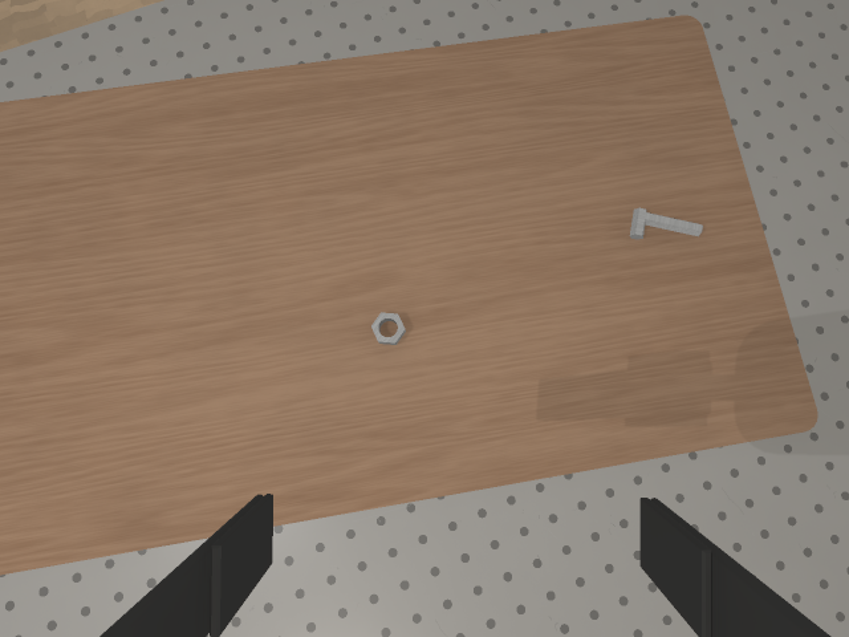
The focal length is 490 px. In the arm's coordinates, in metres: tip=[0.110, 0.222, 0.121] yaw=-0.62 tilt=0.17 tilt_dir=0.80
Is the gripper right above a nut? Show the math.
Nut: pixel (381, 321)
Going straight down, the gripper lands at: (440, 462)
Error right in the image ≈ -0.039 m
Error up in the image ≈ 0.089 m
Image right, in the arm's axes = (cos(yaw), sin(yaw)) = (cos(-0.62), sin(-0.62)) = (0.814, -0.581)
Image up, in the arm's axes = (-sin(yaw), cos(yaw)) = (0.581, 0.814)
Move = error right × image right + error up × image up = -0.039 × (0.814, -0.581) + 0.089 × (0.581, 0.814) = (0.020, 0.095) m
Goal = tip + move = (0.110, 0.222) + (0.020, 0.095) = (0.130, 0.317) m
Distance to move = √(0.020² + 0.095²) = 0.097 m
Lined up (within 0.02 m)? 0.097 ≥ 0.02, so no
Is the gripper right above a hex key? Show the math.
Hex key: pixel (661, 222)
Going straight down, the gripper lands at: (440, 462)
Error right in the image ≈ 0.151 m
Error up in the image ≈ 0.162 m
Image right, in the arm's axes = (cos(yaw), sin(yaw)) = (cos(-0.62), sin(-0.62)) = (0.814, -0.581)
Image up, in the arm's axes = (-sin(yaw), cos(yaw)) = (0.581, 0.814)
Move = error right × image right + error up × image up = 0.151 × (0.814, -0.581) + 0.162 × (0.581, 0.814) = (0.217, 0.044) m
Goal = tip + move = (0.110, 0.222) + (0.217, 0.044) = (0.327, 0.266) m
Distance to move = √(0.217² + 0.044²) = 0.221 m
Lined up (within 0.02 m)? 0.221 ≥ 0.02, so no
